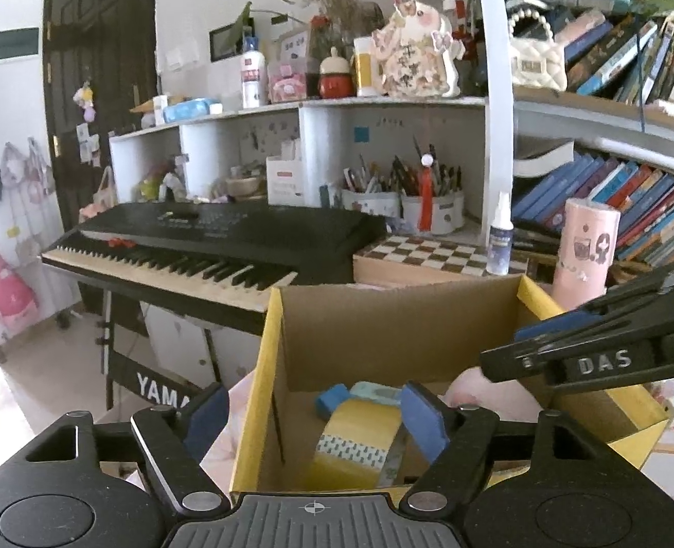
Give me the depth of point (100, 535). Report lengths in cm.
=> 4.2
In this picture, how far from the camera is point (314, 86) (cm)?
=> 75.3
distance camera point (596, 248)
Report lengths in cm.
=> 43.7
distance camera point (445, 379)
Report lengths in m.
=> 0.368
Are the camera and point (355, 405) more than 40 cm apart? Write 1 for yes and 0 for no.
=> 0
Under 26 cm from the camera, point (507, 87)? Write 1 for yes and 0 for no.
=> 0
